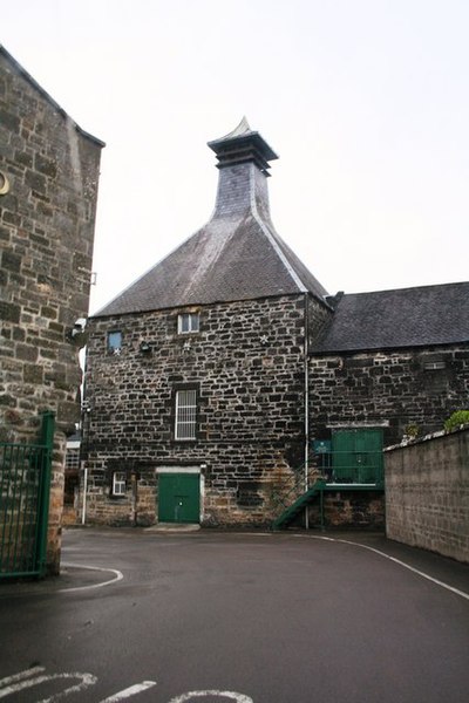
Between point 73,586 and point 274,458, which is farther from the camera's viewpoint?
point 274,458

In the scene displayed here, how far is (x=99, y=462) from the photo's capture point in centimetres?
2494

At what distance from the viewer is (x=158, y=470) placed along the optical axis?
23.9 metres

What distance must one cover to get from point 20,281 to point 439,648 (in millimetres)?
7759

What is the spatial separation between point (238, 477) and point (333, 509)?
345 centimetres

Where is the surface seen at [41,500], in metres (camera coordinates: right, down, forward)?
(-2.82, 2.19, 9.95)

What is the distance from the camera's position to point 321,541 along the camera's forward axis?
16.4 meters

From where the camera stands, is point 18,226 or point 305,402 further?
point 305,402

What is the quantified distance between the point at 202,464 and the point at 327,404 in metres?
4.79

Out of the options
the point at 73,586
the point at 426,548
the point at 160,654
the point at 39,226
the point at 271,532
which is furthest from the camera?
the point at 271,532

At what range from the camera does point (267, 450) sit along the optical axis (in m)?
22.3

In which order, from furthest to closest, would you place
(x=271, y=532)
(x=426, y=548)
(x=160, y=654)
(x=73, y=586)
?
(x=271, y=532) → (x=426, y=548) → (x=73, y=586) → (x=160, y=654)

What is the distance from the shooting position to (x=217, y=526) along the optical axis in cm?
2256

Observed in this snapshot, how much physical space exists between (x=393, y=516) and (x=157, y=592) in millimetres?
9985

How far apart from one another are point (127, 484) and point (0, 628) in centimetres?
1810

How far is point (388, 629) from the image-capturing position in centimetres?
636

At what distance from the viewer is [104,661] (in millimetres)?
5230

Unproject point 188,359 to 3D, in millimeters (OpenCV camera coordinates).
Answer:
(-1651, 272, 24219)

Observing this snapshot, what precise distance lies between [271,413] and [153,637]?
651 inches

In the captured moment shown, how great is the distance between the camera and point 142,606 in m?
7.58

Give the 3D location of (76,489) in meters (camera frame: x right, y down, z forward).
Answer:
(-5.95, 5.20, 25.62)

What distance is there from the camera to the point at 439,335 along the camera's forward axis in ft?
70.8

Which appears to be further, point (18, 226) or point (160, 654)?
point (18, 226)
